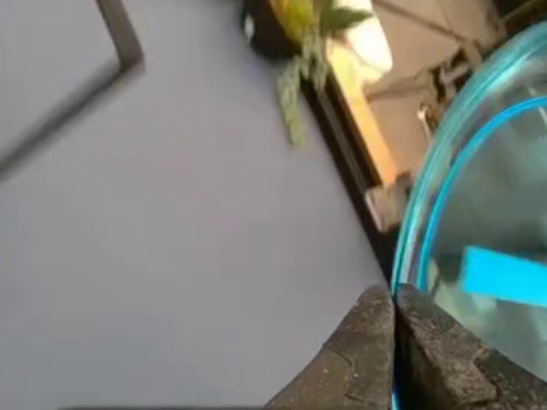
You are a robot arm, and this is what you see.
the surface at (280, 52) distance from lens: 58.6cm
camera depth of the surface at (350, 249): 58.5cm
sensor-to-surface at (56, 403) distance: 29.4cm
